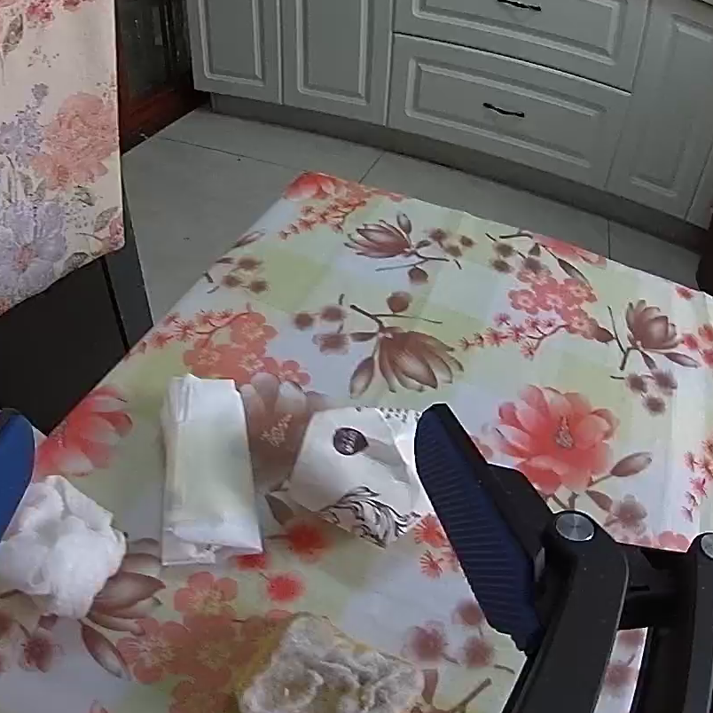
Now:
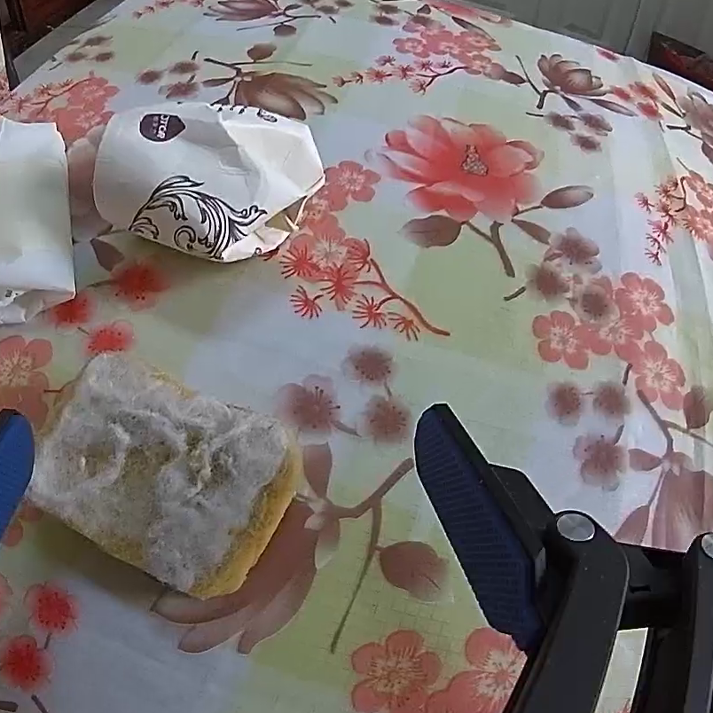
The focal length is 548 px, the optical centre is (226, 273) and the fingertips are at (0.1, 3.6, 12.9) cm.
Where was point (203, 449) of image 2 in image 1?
[370, 688]
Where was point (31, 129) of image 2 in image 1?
[214, 389]
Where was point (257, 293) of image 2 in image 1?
[396, 556]
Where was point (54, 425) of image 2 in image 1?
[263, 664]
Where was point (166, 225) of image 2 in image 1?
[347, 519]
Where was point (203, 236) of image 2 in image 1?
[375, 533]
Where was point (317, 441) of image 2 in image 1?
[430, 667]
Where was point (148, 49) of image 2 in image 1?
[298, 283]
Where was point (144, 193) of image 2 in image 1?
[334, 497]
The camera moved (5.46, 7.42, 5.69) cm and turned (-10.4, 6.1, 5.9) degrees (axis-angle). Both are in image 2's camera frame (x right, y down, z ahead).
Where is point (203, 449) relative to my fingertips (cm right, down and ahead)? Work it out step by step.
Same point in image 1: (370, 688)
Lens distortion: too large to triangulate
Estimated depth ≈ 12.8 cm
Right of the camera = (x - centre x) · depth / focal length = (203 - 226) · 12.8 / 548 = -0.5 cm
Down from the camera = (y - centre y) · depth / focal length = (449 - 273) · 12.8 / 548 = 4.1 cm
Offset = (right, down, depth) - fingertips = (-0.5, 4.1, 12.8) - (0.1, 3.6, 12.9) = (-0.6, 0.5, -0.1) cm
Is that point where the fingertips would close? yes
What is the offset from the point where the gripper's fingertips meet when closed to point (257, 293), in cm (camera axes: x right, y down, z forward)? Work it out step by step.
Same point in image 1: (396, 556)
Lens distortion: too large to triangulate
Estimated depth ≈ 19.3 cm
Right of the camera = (x - centre x) · depth / focal length = (257 - 226) · 19.3 / 548 = 1.1 cm
Down from the camera = (y - centre y) · depth / focal length = (293 - 273) · 19.3 / 548 = 0.7 cm
Offset = (right, down, depth) - fingertips = (1.1, 0.7, 19.3) - (0.1, 3.6, 12.9) = (1.0, -2.9, 6.4) cm
Is that point where the fingertips would close? no
